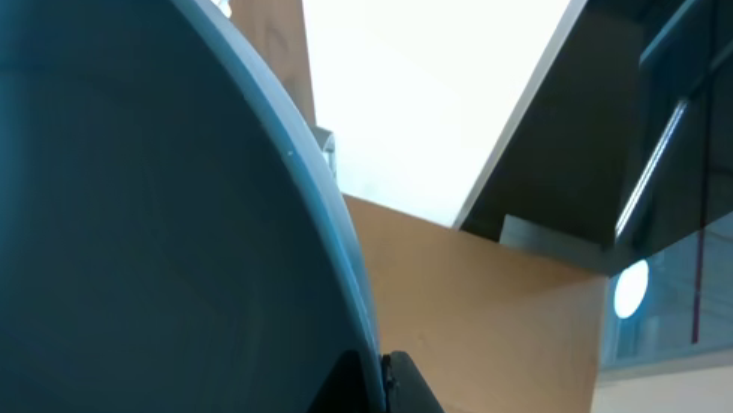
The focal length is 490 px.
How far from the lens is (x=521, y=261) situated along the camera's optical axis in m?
1.288

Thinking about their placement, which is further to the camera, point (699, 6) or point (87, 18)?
point (699, 6)

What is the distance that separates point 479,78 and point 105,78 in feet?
2.368

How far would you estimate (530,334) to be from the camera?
1.212 m

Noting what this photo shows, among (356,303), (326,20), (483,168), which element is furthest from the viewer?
(483,168)

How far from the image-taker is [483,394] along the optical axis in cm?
114.5

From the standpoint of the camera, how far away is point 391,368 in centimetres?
8.4

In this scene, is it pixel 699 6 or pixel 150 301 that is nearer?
pixel 150 301

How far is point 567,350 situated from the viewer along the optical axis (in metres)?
1.201

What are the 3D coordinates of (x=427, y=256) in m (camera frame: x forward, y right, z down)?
(1.273, 0.158, 0.131)

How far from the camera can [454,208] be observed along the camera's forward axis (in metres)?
1.229

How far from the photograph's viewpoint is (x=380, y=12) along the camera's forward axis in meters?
0.704

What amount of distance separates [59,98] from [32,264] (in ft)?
0.160

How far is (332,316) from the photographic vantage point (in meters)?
0.110

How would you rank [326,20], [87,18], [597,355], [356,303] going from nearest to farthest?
[356,303] < [87,18] < [326,20] < [597,355]

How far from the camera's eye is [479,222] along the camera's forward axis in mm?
1379

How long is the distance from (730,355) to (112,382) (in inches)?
105.91

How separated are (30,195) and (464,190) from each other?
3.430 feet

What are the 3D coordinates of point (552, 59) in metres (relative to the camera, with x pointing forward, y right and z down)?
(0.698, 0.270, -0.213)

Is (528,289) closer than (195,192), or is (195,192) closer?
(195,192)

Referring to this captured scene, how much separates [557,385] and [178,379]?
3.991 ft

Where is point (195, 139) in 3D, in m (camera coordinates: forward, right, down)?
(0.109, -0.039, -0.015)

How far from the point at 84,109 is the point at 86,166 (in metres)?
0.015
